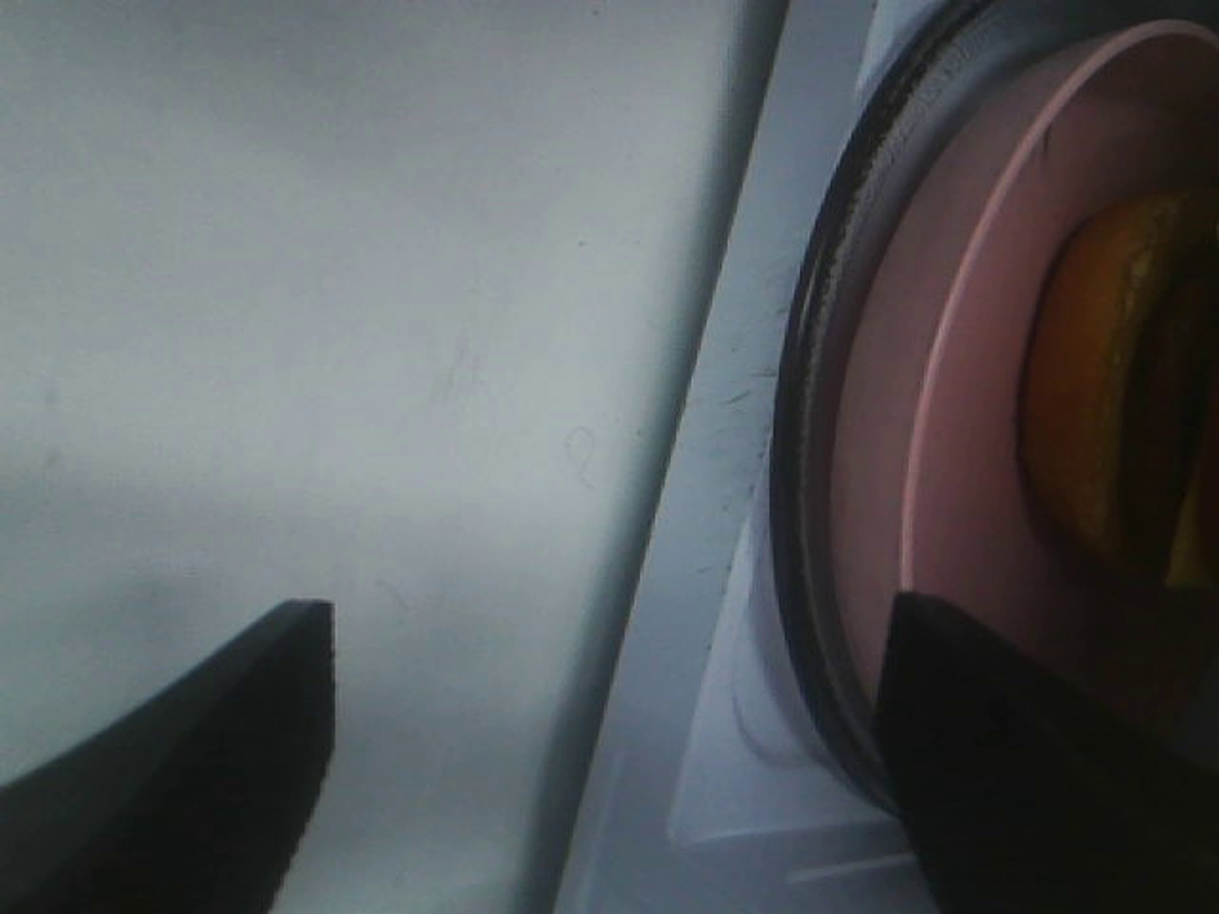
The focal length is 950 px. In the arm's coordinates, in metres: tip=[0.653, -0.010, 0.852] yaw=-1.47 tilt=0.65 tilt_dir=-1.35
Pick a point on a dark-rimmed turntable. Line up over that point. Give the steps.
Dark-rimmed turntable: at (812, 494)
Where the gripper would land: (305, 455)
Offset right in the picture ≈ 0.088 m
Offset up in the picture ≈ -0.009 m
Picture right, in the arm's axes = (cos(yaw), sin(yaw)) = (cos(-1.47), sin(-1.47)) = (0.101, -0.995)
Picture up, in the arm's axes = (-sin(yaw), cos(yaw)) = (0.995, 0.101)
Move = offset right · picture right + offset up · picture up = 0.088 · (0.101, -0.995) + (-0.009) · (0.995, 0.101) = (0.000, -0.088) m
Target = tip + move = (0.653, -0.010) + (0.000, -0.088) = (0.653, -0.098) m
Distance to move = √(0.000² + (-0.088)²) = 0.088 m
Lined up before the move (within 0.02 m)? 0.088 ≥ 0.02, so no
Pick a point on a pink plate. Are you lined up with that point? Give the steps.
Pink plate: at (953, 379)
Where the gripper would land: (305, 455)
Offset right in the picture ≈ 0.148 m
Offset up in the picture ≈ 0.006 m
Picture right, in the arm's axes = (cos(yaw), sin(yaw)) = (cos(-1.47), sin(-1.47)) = (0.101, -0.995)
Picture up, in the arm's axes = (-sin(yaw), cos(yaw)) = (0.995, 0.101)
Move = offset right · picture right + offset up · picture up = 0.148 · (0.101, -0.995) + 0.006 · (0.995, 0.101) = (0.021, -0.147) m
Target = tip + move = (0.653, -0.010) + (0.021, -0.147) = (0.674, -0.157) m
Distance to move = √(0.021² + (-0.147)²) = 0.148 m
Lined up (within 0.02 m)? 0.148 ≥ 0.02, so no
